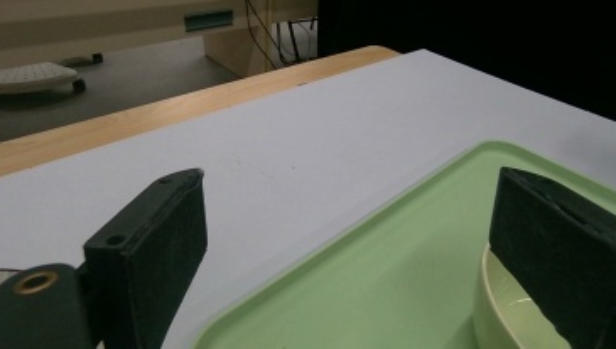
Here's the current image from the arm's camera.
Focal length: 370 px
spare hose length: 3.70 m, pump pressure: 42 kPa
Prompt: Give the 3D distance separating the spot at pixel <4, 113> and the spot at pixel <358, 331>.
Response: 1.702 m

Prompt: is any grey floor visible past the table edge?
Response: Yes, grey floor shows at the upper left.

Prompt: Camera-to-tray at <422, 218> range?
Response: 0.306 m

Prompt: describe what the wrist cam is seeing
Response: Two dark gripper fingers sit over a white-topped table with a light green tray and part of a bowl at the right, and an office-like floor in the background.

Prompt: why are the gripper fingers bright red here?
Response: They're not red, they're black.

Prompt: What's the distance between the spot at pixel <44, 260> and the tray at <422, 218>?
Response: 0.280 m

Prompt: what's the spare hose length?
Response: The spare hose is 3.70 m long.

